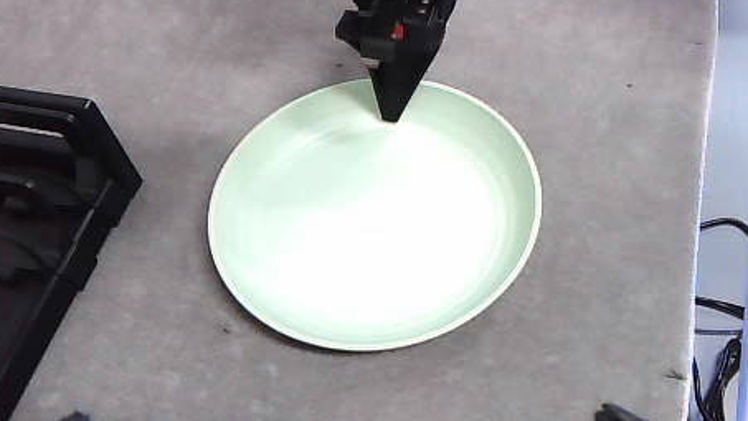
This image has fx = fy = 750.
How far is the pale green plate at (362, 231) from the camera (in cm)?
44.9
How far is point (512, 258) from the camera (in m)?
0.432
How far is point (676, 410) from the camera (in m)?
0.381
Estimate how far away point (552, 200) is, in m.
0.456
